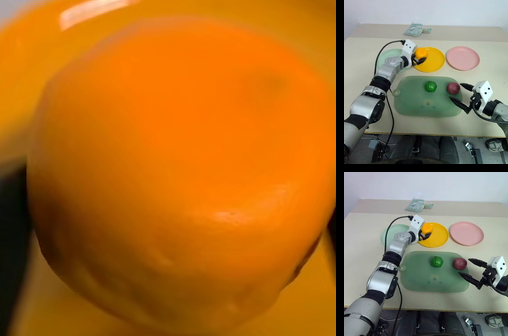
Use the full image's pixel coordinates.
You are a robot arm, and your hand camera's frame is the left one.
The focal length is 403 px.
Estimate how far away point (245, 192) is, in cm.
6.7
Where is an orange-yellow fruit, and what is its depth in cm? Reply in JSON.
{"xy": [185, 171], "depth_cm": 6.8}
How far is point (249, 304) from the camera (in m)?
0.07
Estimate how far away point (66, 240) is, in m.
0.07
